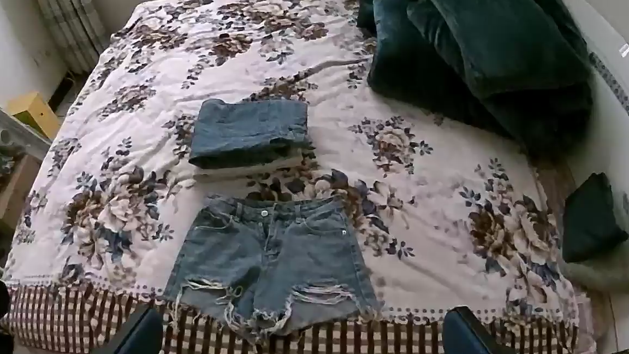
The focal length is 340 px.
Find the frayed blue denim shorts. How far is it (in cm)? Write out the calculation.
Location: (266, 269)
Endpoints: (173, 268), (367, 271)
Size in pixels = √((367 − 173)² + (271 − 268)²) = 194 px
Actual size ≈ 44.5 cm
Depth = focal length × actual size ÷ size in pixels = 340 × 44.5 ÷ 194 = 78.0 cm
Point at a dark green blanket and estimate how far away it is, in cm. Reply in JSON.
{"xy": [482, 44], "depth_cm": 76.1}
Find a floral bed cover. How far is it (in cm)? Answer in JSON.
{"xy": [439, 197], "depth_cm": 82.6}
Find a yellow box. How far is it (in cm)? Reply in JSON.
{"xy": [30, 108], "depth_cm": 133.6}
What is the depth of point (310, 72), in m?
1.071
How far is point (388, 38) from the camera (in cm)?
91.8
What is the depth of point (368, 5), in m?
1.131
